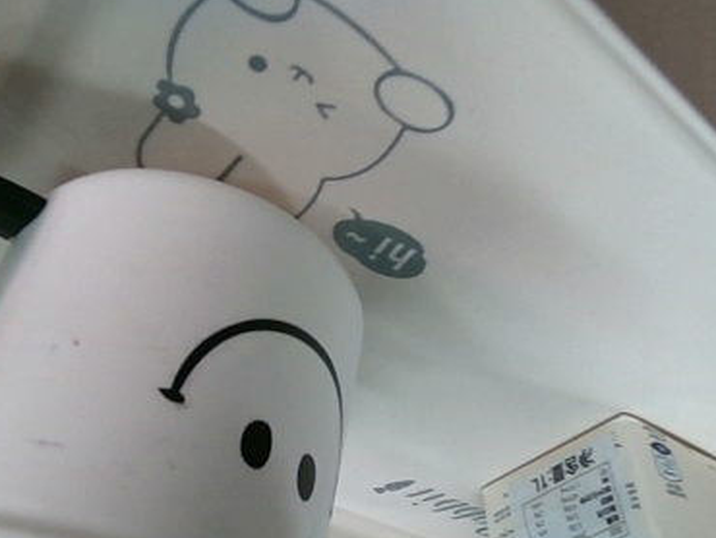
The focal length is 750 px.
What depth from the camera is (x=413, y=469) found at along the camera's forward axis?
0.28 metres

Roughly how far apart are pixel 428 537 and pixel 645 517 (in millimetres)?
122

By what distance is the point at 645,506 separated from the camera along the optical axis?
23.2 centimetres

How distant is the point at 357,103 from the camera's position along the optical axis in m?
0.17

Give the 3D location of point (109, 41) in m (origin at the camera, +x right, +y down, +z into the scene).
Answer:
(-0.050, -0.046, 0.156)

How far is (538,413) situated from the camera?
0.26 m

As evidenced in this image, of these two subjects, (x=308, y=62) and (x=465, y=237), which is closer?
(x=308, y=62)

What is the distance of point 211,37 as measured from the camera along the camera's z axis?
15.5cm

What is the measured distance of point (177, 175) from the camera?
15.2 cm

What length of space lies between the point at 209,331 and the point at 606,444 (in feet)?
0.56

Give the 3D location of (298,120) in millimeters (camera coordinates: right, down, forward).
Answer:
(-13, -33, 170)

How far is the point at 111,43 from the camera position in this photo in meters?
0.16

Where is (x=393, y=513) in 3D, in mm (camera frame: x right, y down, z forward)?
(15, 104, 311)

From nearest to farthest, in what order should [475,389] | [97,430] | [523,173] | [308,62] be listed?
1. [97,430]
2. [308,62]
3. [523,173]
4. [475,389]

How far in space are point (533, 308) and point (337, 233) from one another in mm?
63

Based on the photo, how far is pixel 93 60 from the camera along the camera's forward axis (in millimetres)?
159

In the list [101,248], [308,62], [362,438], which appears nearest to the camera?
[101,248]

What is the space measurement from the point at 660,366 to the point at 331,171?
0.13 meters

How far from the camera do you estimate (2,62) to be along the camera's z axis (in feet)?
0.52

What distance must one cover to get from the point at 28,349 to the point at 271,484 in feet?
0.15

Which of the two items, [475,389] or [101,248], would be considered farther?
[475,389]

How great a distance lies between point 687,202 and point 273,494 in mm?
126

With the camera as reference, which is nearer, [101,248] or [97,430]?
[97,430]
